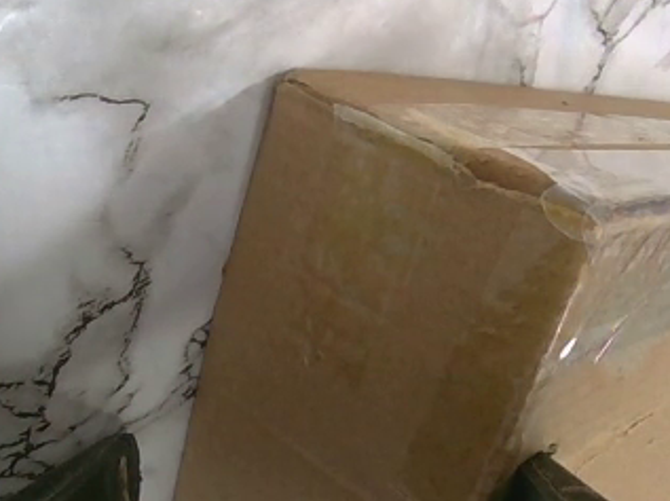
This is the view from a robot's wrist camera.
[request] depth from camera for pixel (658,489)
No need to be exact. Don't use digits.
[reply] eight inches
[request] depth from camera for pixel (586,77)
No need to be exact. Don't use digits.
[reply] eight inches
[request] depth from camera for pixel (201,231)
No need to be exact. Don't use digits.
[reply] six inches
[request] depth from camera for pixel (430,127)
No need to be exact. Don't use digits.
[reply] five inches
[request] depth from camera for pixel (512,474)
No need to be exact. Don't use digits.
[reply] five inches
